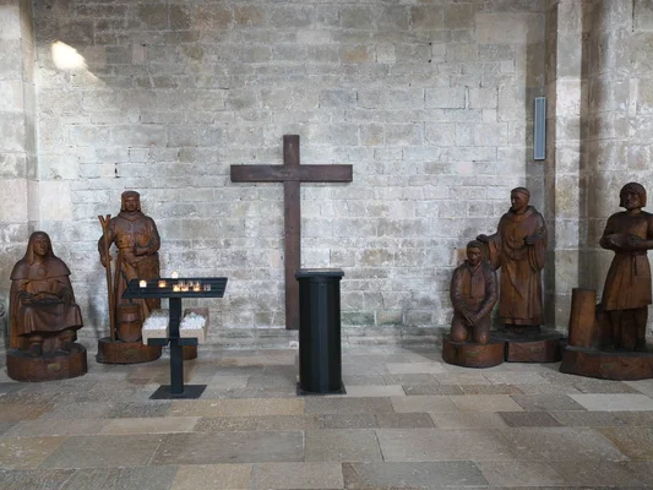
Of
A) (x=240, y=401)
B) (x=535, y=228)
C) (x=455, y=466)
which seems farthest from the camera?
(x=535, y=228)

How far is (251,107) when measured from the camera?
23.4 ft

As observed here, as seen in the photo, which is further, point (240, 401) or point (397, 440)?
point (240, 401)

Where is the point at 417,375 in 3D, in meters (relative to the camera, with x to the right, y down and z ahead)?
(0.87, 1.25, 5.75)

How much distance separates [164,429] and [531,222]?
13.9ft

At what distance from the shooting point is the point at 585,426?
14.1ft

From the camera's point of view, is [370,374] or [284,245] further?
[284,245]

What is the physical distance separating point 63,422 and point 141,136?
3709 millimetres

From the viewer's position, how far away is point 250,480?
346 centimetres

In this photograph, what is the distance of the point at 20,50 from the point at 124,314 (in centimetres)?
321

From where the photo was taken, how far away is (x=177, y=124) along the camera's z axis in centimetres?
709

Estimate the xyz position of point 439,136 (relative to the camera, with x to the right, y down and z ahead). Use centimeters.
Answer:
(136, -131, 722)

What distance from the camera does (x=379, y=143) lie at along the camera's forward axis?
720 cm

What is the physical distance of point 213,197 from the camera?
23.5 feet

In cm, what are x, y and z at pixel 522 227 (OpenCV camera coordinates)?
(209, -19, 640)

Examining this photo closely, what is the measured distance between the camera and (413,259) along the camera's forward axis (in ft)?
23.9

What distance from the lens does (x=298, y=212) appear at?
7098mm

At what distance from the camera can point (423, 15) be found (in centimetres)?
717

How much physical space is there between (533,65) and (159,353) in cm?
550

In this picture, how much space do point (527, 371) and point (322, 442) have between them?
2.70 m

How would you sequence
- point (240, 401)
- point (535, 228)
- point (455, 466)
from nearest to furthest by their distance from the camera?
point (455, 466) < point (240, 401) < point (535, 228)

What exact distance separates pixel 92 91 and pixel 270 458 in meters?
5.17

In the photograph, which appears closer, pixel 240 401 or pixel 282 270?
pixel 240 401
